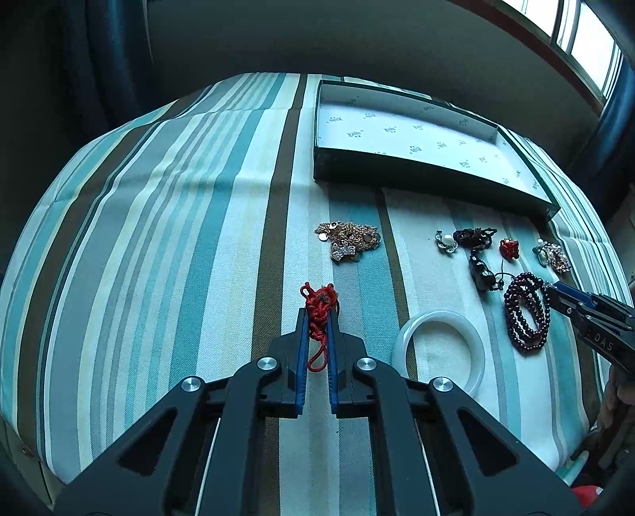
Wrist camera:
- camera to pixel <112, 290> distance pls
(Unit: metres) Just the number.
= 0.136
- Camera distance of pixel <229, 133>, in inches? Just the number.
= 9.9
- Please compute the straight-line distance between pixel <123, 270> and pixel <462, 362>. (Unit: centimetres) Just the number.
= 25.7
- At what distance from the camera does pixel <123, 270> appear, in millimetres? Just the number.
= 146
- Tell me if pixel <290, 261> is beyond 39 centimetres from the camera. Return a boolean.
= False
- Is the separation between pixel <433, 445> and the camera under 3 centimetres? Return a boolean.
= False
